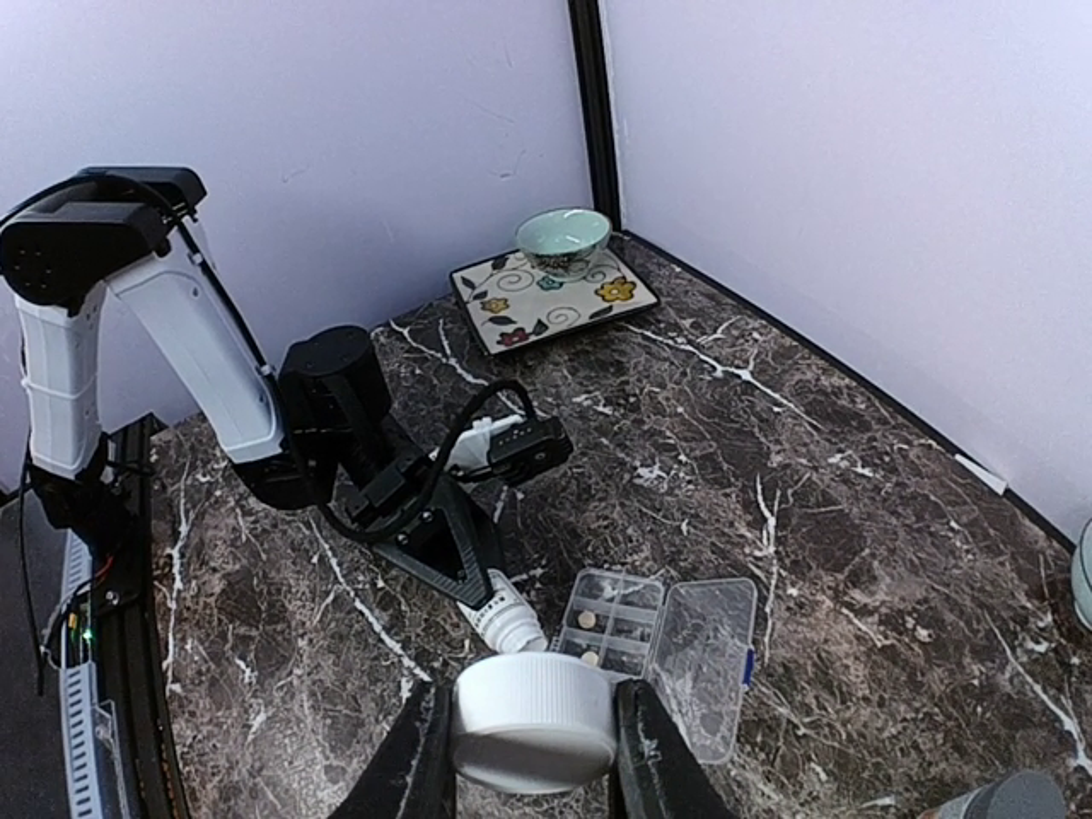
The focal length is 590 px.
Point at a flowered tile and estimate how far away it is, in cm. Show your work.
Position in the image: (514, 302)
Edges: (466, 315), (626, 266)
Size in the image = sqrt((626 - 466)**2 + (315 - 266)**2) = 167 px
Real size ~ 20.8 cm
Distance = focal length * real size / size in the image = 590 * 20.8 / 167 = 73.5 cm
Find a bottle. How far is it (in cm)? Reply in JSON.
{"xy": [505, 621], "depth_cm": 31.2}
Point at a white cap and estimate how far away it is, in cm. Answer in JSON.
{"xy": [533, 726], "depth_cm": 7.7}
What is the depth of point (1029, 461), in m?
0.39
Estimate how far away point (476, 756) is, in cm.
8.1
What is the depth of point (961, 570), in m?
0.36
